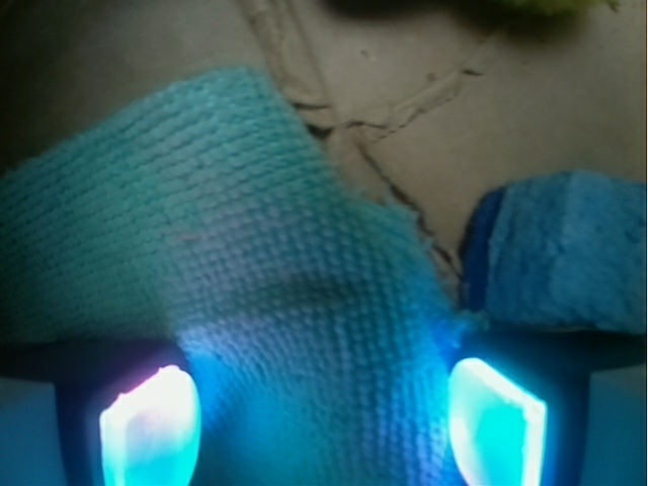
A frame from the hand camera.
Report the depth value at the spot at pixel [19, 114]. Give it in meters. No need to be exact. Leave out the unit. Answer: 0.07
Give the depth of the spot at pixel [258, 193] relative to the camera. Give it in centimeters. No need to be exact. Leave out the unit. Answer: 7
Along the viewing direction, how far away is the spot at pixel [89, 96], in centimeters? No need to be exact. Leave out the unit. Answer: 7
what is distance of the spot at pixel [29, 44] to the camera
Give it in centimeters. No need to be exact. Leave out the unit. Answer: 6
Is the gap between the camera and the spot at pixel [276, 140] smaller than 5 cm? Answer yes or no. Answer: no
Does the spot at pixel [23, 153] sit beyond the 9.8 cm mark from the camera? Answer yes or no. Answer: no
